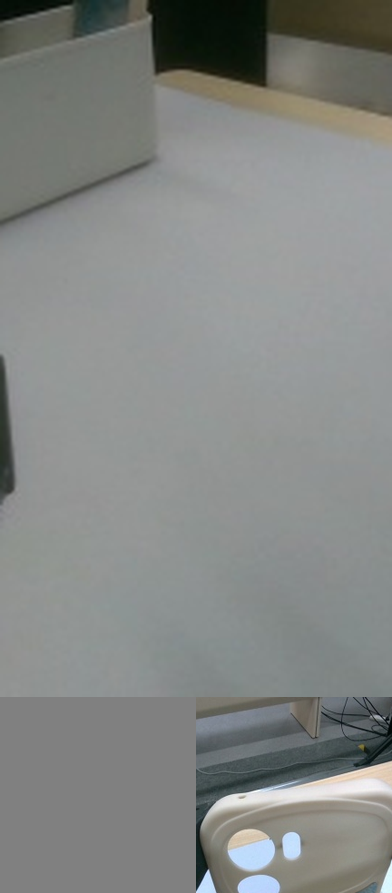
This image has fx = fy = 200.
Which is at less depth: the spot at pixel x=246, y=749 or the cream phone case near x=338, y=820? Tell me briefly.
The cream phone case near x=338, y=820 is in front.
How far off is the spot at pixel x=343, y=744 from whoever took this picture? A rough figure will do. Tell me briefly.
Roughly 1631 millimetres from the viewpoint.
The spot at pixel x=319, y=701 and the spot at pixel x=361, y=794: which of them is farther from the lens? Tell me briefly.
Farther: the spot at pixel x=319, y=701
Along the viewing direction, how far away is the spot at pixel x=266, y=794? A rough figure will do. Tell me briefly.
The spot at pixel x=266, y=794 sits about 75 millimetres away.
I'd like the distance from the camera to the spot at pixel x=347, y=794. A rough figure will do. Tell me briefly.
I'd say 75 millimetres.
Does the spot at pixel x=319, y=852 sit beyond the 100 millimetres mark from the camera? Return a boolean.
False
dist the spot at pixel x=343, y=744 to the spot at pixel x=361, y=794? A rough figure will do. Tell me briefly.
My estimate is 1651 millimetres.
